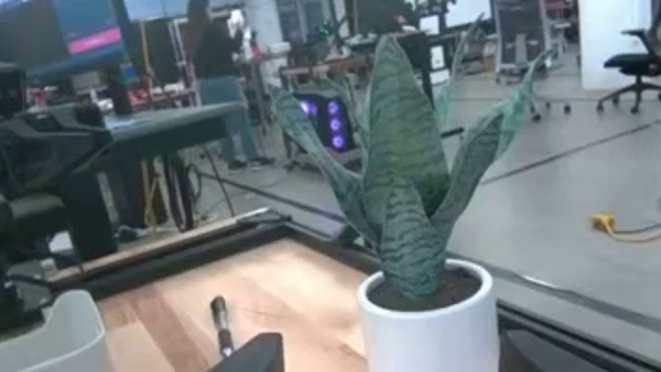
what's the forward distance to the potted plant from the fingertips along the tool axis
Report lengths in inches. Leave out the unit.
11.1
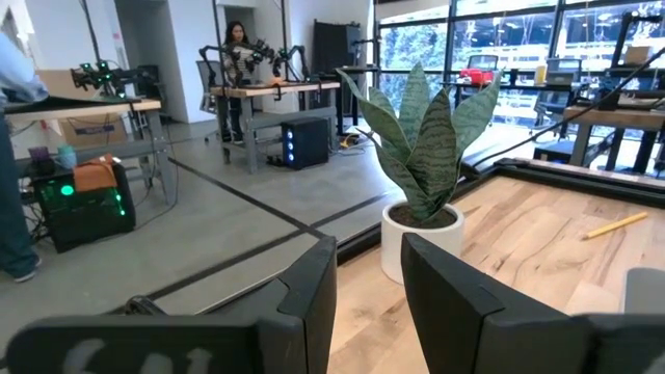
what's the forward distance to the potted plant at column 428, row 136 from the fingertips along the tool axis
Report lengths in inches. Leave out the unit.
8.4
